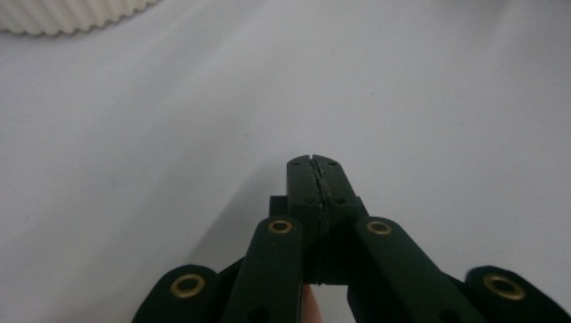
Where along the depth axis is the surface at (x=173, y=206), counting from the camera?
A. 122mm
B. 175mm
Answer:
A
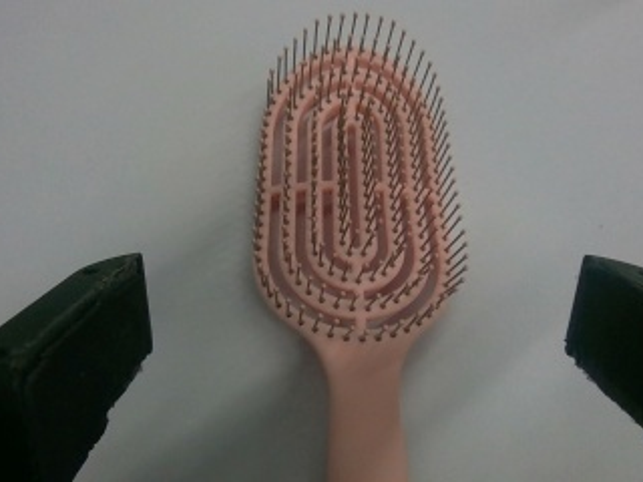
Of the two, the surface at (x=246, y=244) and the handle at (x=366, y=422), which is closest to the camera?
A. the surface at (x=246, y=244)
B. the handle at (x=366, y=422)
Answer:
B
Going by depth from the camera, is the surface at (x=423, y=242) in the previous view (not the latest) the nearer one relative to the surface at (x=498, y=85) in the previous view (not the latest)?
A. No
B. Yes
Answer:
B
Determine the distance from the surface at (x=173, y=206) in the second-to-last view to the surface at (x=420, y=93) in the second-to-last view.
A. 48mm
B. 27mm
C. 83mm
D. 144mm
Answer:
D
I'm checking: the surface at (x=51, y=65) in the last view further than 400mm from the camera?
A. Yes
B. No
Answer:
B
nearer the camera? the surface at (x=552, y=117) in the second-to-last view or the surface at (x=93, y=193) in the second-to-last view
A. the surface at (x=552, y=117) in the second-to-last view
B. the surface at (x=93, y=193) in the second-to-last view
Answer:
B
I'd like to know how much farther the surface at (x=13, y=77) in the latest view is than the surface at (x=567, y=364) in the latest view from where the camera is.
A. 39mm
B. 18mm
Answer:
A
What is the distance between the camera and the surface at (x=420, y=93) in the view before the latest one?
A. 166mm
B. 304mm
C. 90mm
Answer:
A
